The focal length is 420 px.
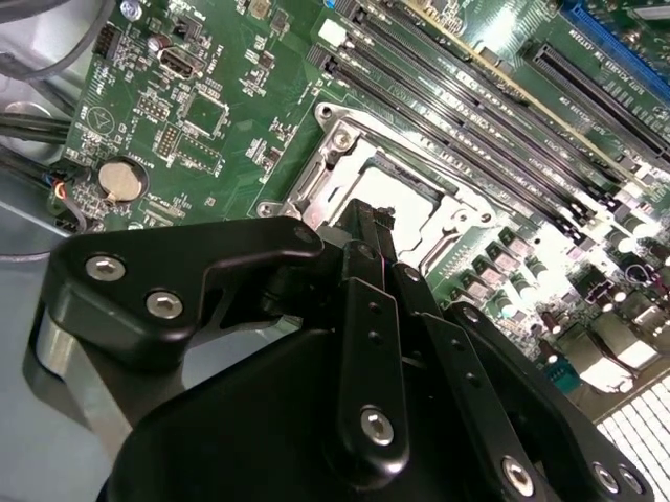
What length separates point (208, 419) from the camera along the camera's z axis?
62 millimetres

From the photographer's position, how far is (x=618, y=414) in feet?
0.714

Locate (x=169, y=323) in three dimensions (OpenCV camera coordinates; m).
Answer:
(-0.027, 0.012, 0.068)

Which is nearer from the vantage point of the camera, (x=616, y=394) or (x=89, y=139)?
(x=89, y=139)

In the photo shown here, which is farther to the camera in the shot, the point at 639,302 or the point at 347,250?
the point at 639,302

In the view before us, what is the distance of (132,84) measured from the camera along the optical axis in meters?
0.180

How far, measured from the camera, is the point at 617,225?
0.209 m

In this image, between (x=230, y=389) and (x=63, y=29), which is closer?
(x=230, y=389)

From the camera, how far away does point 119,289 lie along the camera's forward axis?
0.070 metres

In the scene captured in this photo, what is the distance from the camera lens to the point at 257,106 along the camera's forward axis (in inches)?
7.21

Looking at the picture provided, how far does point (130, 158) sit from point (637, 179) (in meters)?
0.241

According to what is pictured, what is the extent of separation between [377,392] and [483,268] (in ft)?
0.534

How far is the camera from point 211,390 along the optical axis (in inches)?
2.62

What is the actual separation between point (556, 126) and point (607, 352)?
0.126 meters

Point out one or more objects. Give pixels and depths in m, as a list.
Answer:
- cpu cover [337,136]: 0.183 m

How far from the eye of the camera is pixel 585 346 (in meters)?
0.225

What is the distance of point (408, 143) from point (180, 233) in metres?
0.128

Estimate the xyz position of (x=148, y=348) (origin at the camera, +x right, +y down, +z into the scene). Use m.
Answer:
(-0.030, 0.016, 0.067)
